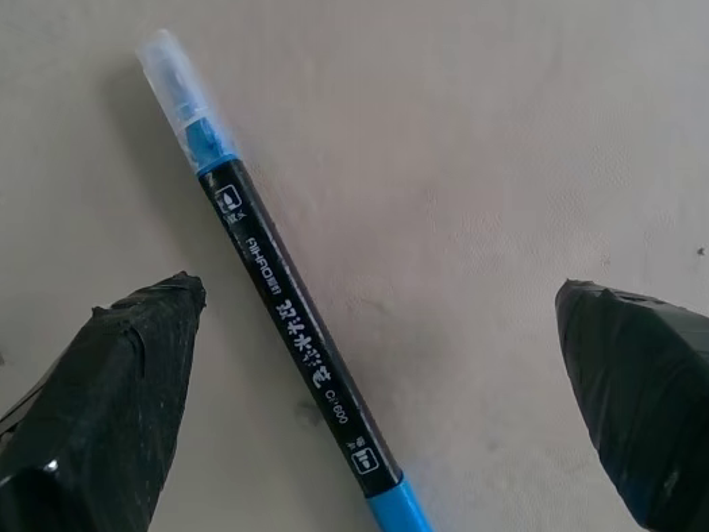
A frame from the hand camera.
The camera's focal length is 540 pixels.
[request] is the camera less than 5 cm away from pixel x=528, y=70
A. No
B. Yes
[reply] A. No
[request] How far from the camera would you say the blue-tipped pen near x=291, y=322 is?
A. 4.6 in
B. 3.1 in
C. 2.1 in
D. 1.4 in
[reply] A. 4.6 in
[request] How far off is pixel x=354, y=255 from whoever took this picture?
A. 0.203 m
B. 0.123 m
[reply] B. 0.123 m
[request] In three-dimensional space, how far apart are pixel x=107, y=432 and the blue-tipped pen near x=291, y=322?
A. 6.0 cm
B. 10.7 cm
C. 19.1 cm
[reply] A. 6.0 cm
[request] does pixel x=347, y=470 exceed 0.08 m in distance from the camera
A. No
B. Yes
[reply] B. Yes
